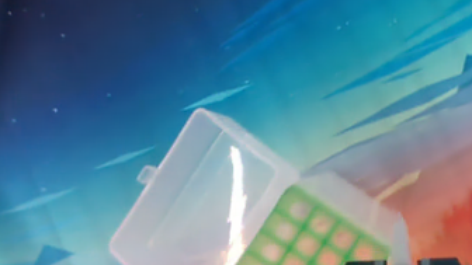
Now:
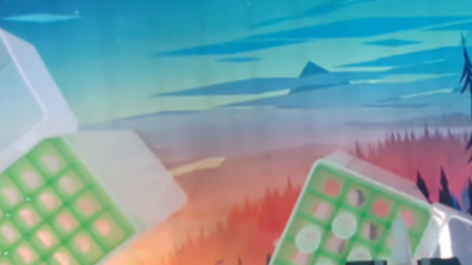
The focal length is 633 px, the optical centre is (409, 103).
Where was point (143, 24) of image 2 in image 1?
[308, 72]
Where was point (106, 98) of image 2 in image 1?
[296, 150]
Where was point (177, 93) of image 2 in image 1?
[358, 124]
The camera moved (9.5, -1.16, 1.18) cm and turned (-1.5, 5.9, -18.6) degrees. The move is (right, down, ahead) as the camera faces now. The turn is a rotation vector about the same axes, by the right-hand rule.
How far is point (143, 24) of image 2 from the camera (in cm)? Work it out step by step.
Same point in image 1: (308, 72)
Lens distortion: small
Corrected for the turn = (308, 72) rotated by (1.5, -5.9, 18.6) degrees = (259, 13)
Disparity in x = 259 − 143 = 116 px
Pixels from centre = 259 − 409 = -150 px
Depth = (focal length × move right − pixels from centre × move ahead) ÷ disparity = (633 × 9.5 − (-150) × 1.18) ÷ 116 = (6013.5 − (-177)) ÷ 116 = 6190.5 ÷ 116 = 53.4 cm
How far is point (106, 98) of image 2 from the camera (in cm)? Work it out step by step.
Same point in image 1: (296, 150)
Lens distortion: small
Corrected for the turn = (296, 150) rotated by (1.5, -5.9, 18.6) degrees = (222, 85)
Disparity in x = 222 − 106 = 116 px
Pixels from centre = 222 − 409 = -187 px
Depth = (focal length × move right − pixels from centre × move ahead) ÷ disparity = (633 × 9.5 − (-187) × 1.18) ÷ 116 = (6013.5 − (-220.66)) ÷ 116 = 6234.16 ÷ 116 = 53.7 cm
